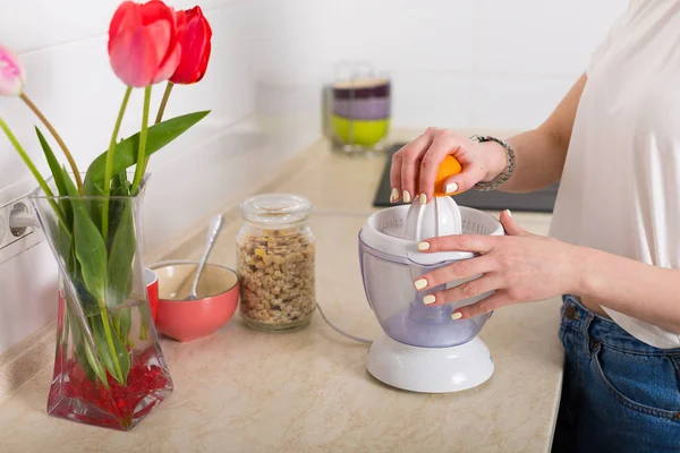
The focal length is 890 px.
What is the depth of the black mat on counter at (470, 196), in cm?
184.1
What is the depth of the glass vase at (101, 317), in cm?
96.2
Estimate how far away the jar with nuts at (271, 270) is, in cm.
119.4
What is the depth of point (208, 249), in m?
1.252
